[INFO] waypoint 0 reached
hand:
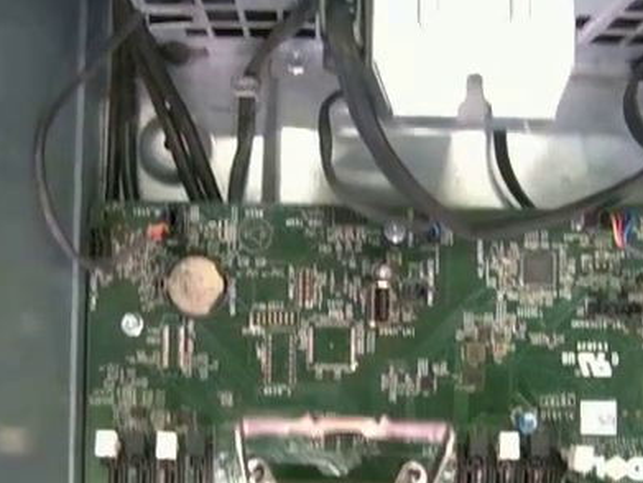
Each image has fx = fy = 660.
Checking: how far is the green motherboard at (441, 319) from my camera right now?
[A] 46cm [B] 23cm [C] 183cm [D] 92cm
B
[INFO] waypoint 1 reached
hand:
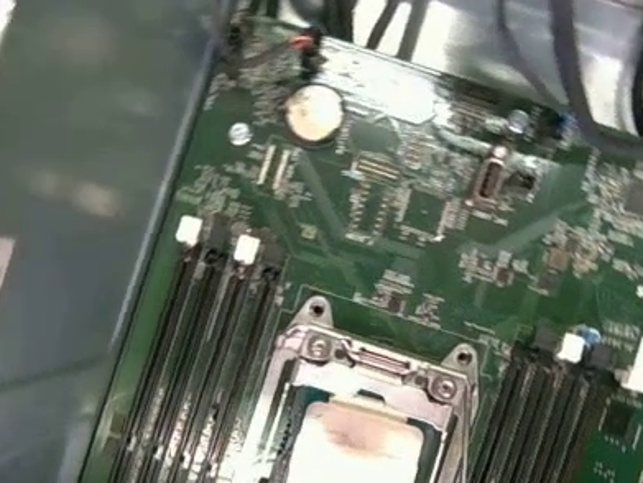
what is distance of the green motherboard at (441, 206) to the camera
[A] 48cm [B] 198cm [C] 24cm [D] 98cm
C
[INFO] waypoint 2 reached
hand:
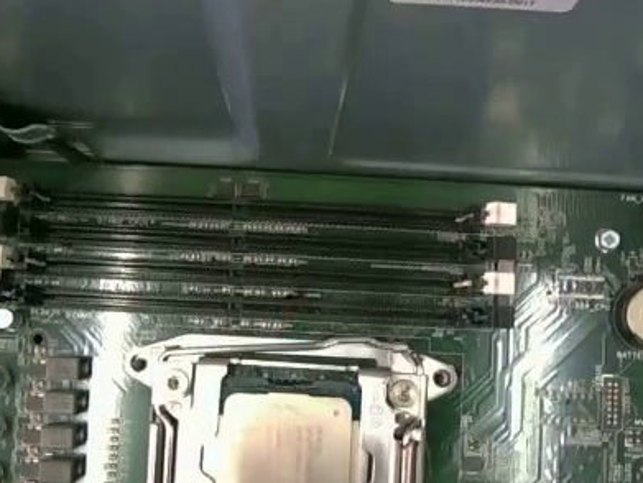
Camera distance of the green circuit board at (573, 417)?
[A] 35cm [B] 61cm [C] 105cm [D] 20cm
D
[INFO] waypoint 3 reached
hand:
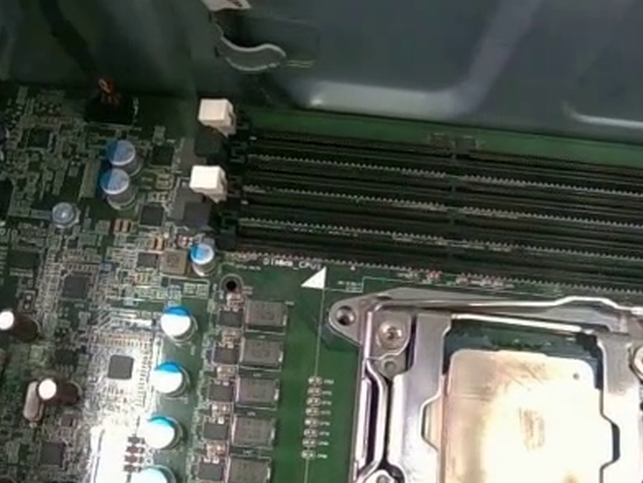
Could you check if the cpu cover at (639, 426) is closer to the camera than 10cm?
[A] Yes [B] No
B
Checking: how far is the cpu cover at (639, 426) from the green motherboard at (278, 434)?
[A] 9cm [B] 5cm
A
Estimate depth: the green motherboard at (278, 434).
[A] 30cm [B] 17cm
B
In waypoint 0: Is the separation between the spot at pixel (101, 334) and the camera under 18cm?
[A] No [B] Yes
A
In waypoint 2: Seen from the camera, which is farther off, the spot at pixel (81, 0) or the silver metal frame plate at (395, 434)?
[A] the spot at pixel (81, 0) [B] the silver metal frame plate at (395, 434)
B
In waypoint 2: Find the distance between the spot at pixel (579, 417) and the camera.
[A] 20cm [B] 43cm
A
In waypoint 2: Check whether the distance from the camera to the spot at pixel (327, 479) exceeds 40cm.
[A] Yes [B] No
B
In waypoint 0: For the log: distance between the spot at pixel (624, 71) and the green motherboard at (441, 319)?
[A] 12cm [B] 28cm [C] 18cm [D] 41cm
A
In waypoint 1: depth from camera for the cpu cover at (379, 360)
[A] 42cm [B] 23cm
B
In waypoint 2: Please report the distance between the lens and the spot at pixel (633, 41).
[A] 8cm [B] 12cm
B
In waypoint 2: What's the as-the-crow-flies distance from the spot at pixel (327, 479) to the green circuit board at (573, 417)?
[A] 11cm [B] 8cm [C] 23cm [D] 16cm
B
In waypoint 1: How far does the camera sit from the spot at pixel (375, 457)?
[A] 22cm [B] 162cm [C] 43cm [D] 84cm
A
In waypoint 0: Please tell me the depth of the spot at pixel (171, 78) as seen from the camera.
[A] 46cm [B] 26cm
B
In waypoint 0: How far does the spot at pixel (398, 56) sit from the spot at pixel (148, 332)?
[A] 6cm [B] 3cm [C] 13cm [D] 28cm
C
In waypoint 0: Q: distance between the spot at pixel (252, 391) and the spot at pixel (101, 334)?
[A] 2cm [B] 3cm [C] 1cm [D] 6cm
D
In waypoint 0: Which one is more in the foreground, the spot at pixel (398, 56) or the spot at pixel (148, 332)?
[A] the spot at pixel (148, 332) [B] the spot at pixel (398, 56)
B
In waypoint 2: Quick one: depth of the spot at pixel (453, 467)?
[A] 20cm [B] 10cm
A
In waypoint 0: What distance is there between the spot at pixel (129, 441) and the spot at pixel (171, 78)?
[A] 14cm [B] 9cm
A
